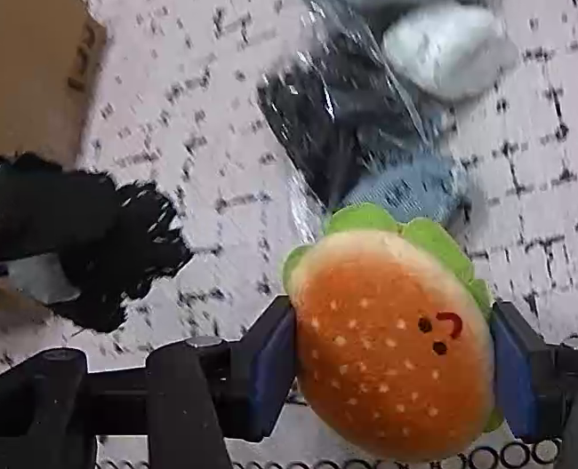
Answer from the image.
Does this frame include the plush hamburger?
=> Yep
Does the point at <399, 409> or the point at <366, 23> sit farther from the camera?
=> The point at <366, 23>
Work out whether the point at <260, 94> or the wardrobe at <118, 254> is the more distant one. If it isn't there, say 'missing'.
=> missing
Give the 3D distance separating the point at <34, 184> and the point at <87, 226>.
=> 0.7 in
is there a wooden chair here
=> Nope
